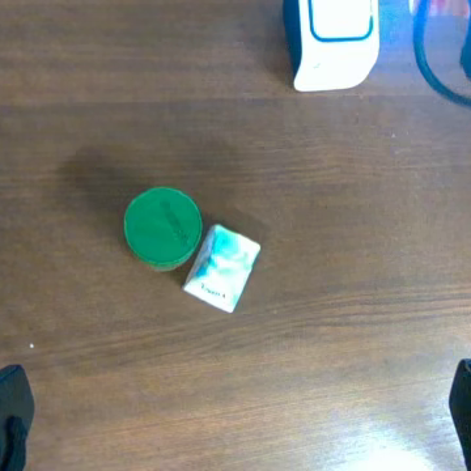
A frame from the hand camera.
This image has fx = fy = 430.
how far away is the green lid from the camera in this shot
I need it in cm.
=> 36.3 cm
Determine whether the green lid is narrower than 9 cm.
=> Yes
